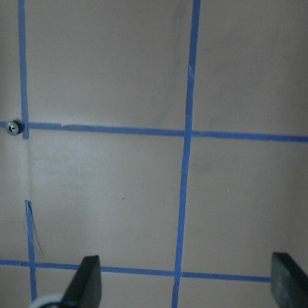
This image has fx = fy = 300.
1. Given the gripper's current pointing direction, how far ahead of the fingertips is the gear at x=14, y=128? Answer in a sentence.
The along-axis distance from the fingertips to the gear at x=14, y=128 works out to 302 mm.
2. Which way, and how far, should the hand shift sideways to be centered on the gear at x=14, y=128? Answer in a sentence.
The left/right displacement of the gear at x=14, y=128 relative to the tool tip is 236 mm left.
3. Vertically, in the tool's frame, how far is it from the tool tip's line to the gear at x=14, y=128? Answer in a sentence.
The tool-frame vertical offset from the gripper line to the gear at x=14, y=128 comes out to 64 mm up.
